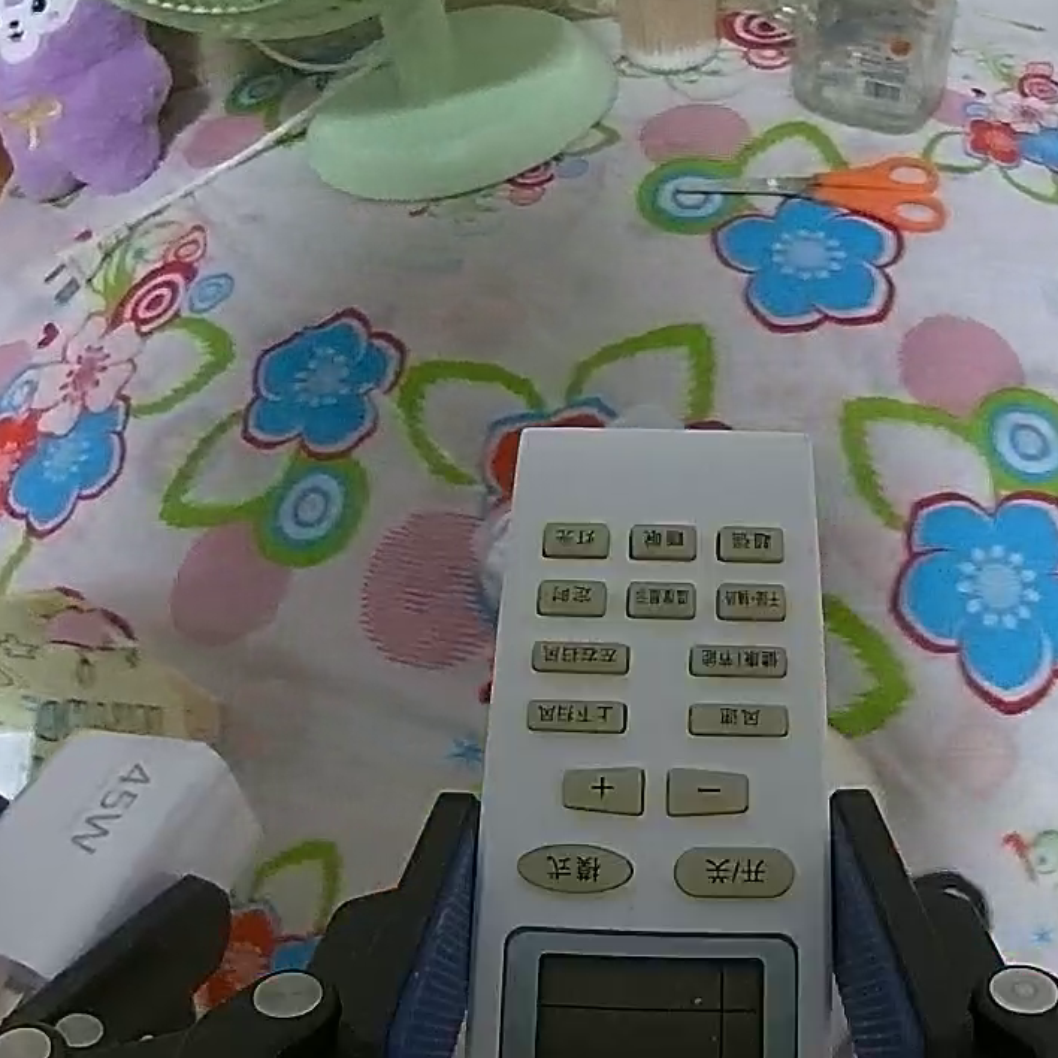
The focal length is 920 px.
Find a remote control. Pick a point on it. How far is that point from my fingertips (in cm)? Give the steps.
Where the fingertips would meet: pixel (660, 839), depth ~ 12.9 cm
Remote control: pixel (647, 969), depth ~ 10.2 cm
Ahead = object depth - fingertip depth = 10.2 - 12.9 = -2.7 cm
Right of the fingertips ~ -0.2 cm
Down from the fingertips ~ 0.9 cm
Straight-line distance = sqrt(ahead**2 + right**2 + down**2) = sqrt((-2.7)**2 + (-0.2)**2 + 0.9**2) = 2.9 cm
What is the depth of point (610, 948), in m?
0.10
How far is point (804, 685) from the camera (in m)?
0.12
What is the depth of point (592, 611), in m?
0.12
